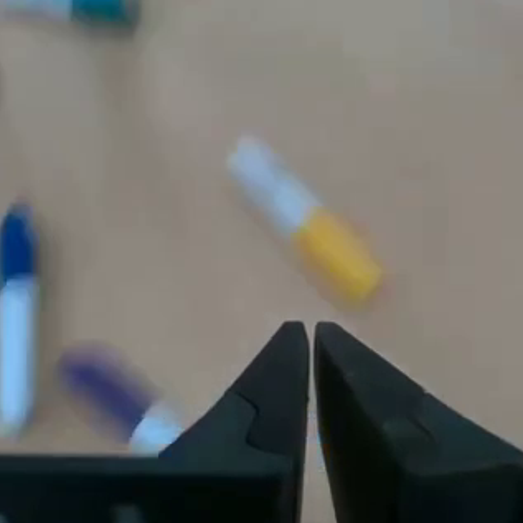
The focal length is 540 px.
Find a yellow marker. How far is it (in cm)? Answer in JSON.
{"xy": [335, 251], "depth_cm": 20.4}
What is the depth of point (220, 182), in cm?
23.7
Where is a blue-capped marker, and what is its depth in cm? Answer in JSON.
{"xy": [17, 243], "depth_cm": 20.9}
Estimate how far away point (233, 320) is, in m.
0.201
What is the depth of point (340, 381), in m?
0.084
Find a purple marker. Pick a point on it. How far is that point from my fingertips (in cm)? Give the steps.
Where the fingertips would meet: at (313, 358), depth ≈ 10.9 cm
Purple marker: at (101, 380), depth ≈ 18.0 cm
Forward = object depth − fingertip depth = 18.0 − 10.9 = 7.1 cm
Right of the fingertips ≈ -6.4 cm
Down from the fingertips ≈ 2.0 cm
Distance = √(forward² + right² + down²) = √(7.1² + (-6.4)² + 2.0²) = 9.8 cm
